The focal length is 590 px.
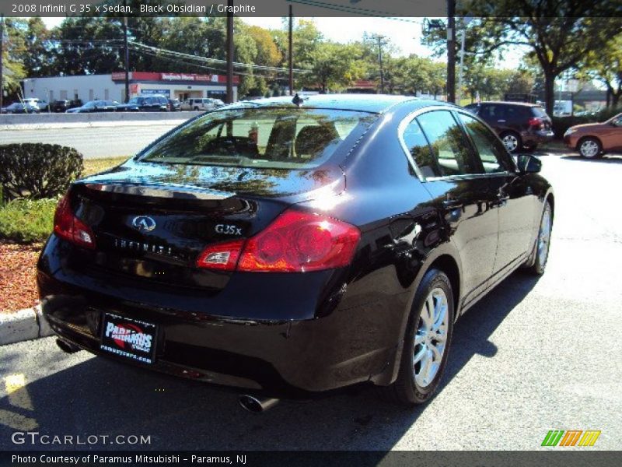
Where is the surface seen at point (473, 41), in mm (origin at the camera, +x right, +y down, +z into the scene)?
(8083, -9556, 29641)

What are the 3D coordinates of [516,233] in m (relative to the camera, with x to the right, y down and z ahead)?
(1.58, 0.00, 4.58)

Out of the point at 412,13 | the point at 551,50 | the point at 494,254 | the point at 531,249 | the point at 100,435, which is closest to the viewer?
the point at 100,435

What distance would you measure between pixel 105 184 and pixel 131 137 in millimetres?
20650

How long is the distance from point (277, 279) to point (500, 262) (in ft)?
7.92

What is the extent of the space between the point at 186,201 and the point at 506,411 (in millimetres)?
2040

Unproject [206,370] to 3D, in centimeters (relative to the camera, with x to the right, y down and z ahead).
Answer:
(-44, 58, 251)

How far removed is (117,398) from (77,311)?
0.71 metres

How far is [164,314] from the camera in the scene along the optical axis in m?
2.53

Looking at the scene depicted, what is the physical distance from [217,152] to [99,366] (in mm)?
1519

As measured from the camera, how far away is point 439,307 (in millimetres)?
3307

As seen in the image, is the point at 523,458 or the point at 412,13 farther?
the point at 412,13

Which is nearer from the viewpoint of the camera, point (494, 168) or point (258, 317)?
point (258, 317)

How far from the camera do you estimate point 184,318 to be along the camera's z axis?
8.18 feet

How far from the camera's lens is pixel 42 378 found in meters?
3.52

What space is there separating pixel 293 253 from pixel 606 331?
9.98 feet

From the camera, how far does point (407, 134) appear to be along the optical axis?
3.38 meters

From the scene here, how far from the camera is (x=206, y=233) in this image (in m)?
2.54

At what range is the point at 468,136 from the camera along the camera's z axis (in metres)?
4.18

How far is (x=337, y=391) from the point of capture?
8.52 ft

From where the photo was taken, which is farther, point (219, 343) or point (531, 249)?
point (531, 249)

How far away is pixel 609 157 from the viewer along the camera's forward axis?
19.4m

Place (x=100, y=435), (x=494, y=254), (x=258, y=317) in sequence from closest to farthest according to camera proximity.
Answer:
(x=258, y=317)
(x=100, y=435)
(x=494, y=254)
